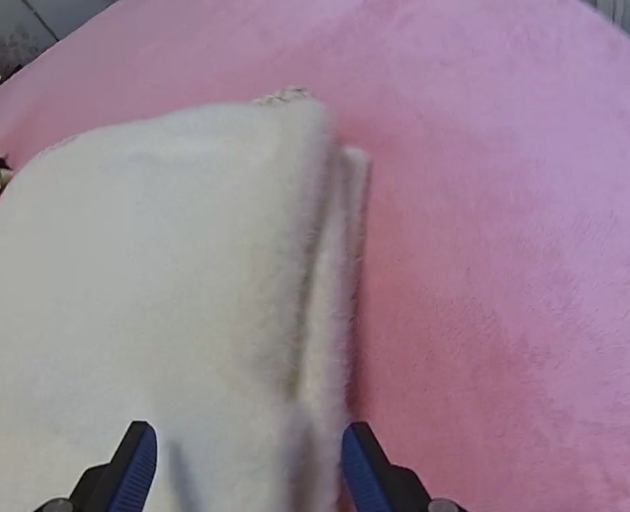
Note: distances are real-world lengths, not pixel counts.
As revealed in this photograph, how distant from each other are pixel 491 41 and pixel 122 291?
1.077 feet

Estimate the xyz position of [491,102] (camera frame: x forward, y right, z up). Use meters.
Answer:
(0.241, 0.120, 0.105)

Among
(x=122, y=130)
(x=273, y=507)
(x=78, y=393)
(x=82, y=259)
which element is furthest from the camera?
(x=122, y=130)

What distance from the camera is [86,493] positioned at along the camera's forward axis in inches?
2.66

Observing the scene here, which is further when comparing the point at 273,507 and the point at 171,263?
the point at 171,263

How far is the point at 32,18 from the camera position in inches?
59.36

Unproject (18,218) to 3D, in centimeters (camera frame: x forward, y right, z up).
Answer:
(24.3, -21.5, 3.7)

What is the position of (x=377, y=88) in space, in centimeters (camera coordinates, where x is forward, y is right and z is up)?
(28.2, 4.9, 12.5)

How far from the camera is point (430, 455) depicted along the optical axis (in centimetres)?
14.2

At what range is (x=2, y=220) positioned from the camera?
0.251 m

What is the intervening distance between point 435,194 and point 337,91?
13.2 cm

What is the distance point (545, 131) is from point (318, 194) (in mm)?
154

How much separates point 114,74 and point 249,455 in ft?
2.079

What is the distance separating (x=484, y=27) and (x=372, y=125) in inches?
6.70

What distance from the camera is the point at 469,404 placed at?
14.9 centimetres

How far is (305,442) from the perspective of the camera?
125mm

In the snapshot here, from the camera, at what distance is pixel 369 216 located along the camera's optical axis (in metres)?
0.216

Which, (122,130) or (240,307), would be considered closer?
(240,307)

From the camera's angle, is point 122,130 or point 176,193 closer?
point 176,193

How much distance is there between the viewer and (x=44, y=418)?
138 millimetres

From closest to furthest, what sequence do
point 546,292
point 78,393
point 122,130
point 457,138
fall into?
point 78,393, point 546,292, point 457,138, point 122,130

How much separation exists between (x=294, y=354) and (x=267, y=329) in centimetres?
1.3

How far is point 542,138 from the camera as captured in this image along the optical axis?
8.38 inches
